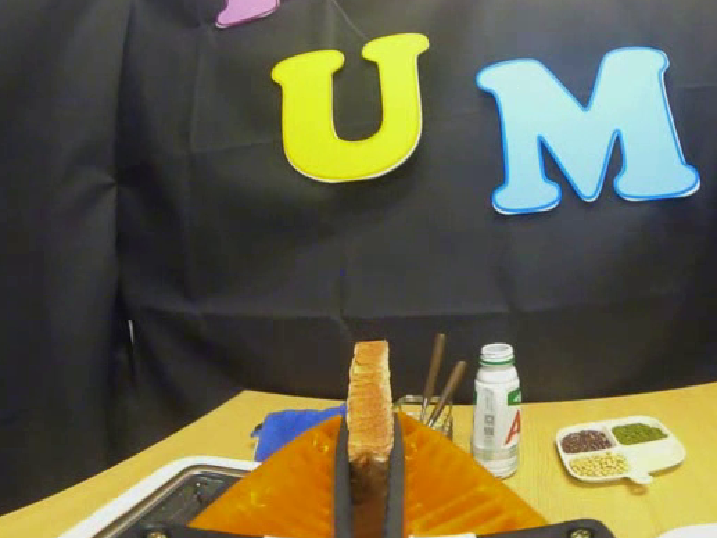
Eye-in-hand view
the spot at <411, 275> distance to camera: 79 centimetres
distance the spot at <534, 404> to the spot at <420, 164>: 53 centimetres
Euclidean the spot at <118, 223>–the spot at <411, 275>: 72 centimetres
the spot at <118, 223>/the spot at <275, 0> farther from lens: The spot at <118, 223>
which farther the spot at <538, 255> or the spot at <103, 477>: The spot at <538, 255>
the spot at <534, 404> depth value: 73 centimetres
